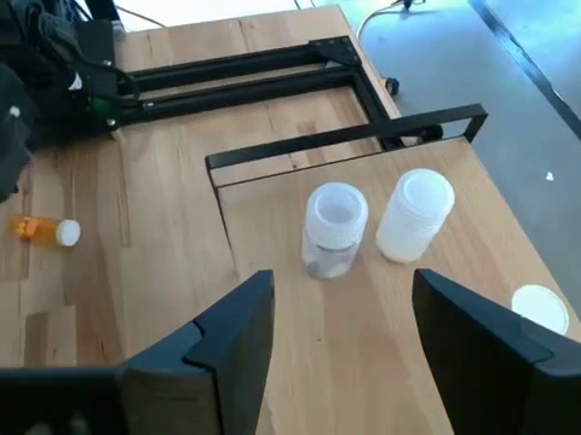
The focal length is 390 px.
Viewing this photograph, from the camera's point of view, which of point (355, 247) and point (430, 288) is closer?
point (430, 288)

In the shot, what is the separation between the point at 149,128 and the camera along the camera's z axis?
1.649ft

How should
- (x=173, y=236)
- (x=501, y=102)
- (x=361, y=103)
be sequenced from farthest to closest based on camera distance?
(x=501, y=102) → (x=361, y=103) → (x=173, y=236)

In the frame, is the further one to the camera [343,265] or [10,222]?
[10,222]

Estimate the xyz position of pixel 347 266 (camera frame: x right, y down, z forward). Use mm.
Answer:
(36, 31, 244)

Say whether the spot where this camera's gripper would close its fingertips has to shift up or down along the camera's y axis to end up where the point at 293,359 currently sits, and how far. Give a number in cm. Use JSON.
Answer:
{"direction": "down", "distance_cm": 6.2}

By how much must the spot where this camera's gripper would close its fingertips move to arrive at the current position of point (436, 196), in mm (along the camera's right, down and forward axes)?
(61, -30, 97)

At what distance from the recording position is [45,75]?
0.42m

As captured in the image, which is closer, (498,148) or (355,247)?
(355,247)

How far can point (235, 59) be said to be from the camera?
1.778ft

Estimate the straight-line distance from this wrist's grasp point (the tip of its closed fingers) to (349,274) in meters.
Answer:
0.14

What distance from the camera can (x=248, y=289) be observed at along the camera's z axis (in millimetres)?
91

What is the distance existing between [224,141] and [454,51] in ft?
5.86

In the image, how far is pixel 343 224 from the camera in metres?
0.20

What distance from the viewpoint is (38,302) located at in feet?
1.28

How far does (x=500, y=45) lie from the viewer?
188.6cm

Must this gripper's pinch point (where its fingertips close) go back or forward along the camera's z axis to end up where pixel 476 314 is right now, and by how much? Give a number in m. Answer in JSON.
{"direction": "back", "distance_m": 0.034}

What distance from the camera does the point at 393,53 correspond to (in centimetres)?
185.4

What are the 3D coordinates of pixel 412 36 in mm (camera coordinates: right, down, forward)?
(610, -905, 1914)

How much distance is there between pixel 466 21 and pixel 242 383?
7.795ft

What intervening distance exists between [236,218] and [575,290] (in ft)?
4.69

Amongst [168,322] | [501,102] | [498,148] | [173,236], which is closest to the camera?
[168,322]

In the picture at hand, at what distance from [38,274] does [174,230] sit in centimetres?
13.8

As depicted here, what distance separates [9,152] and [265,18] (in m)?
0.46

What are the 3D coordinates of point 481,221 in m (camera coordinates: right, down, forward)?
(0.135, 0.003, 0.269)

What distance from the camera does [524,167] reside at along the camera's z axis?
1514mm

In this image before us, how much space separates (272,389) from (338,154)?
0.17 m
